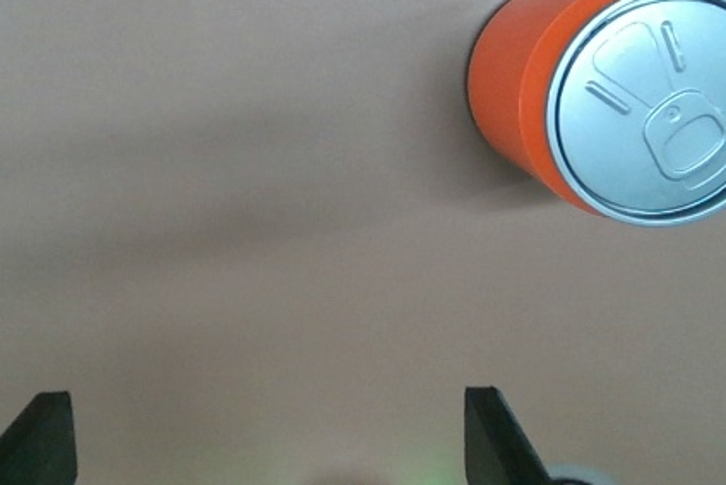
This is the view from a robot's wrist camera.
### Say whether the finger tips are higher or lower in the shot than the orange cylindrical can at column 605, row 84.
lower

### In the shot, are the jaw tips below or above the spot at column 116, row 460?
above

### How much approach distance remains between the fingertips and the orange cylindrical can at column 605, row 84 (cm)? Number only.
28.0

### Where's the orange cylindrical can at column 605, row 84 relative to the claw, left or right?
right

